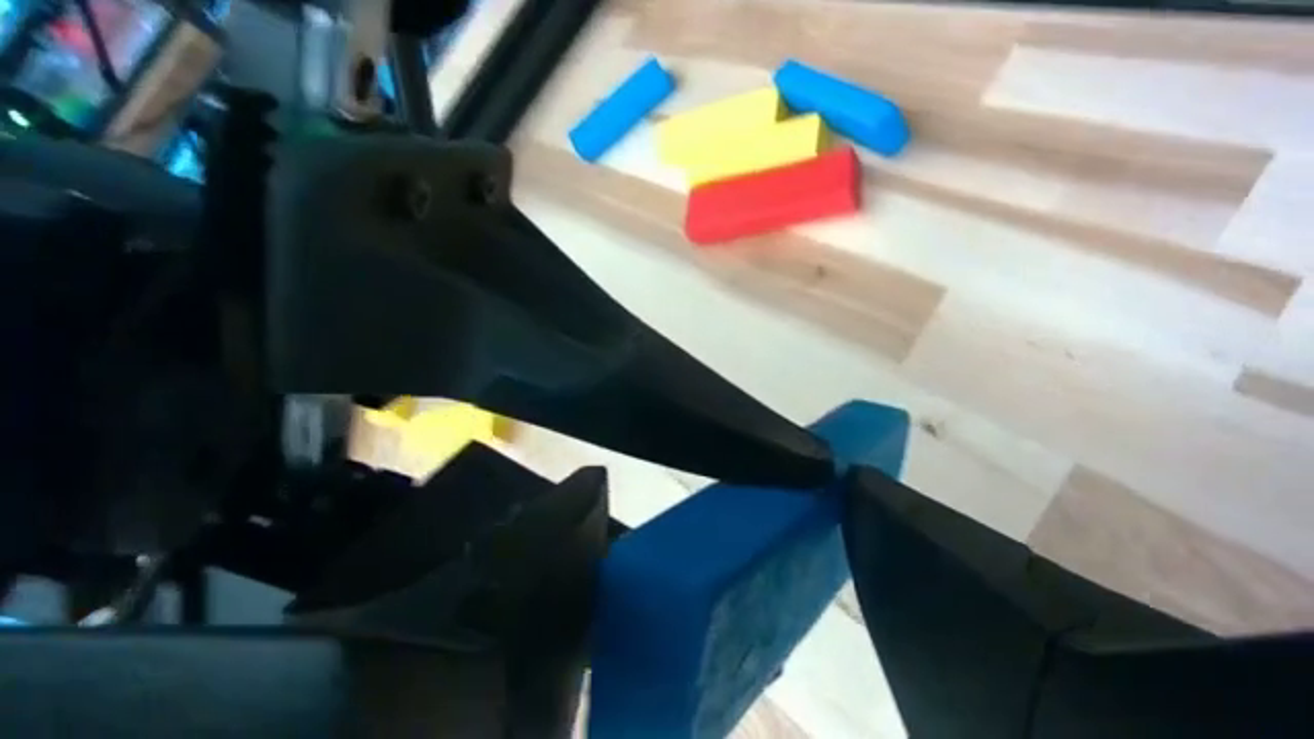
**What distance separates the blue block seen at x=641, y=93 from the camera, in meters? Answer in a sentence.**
Along the camera's viewing axis, the blue block seen at x=641, y=93 is 0.427 meters out.

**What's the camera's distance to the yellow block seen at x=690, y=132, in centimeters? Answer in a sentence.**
The depth of the yellow block seen at x=690, y=132 is 38.0 centimeters.

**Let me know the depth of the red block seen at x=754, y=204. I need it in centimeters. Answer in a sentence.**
Seen from the camera, the red block seen at x=754, y=204 lies at a depth of 33.3 centimeters.

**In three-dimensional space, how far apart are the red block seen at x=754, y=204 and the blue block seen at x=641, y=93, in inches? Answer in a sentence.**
The distance from the red block seen at x=754, y=204 to the blue block seen at x=641, y=93 is 5.8 inches.

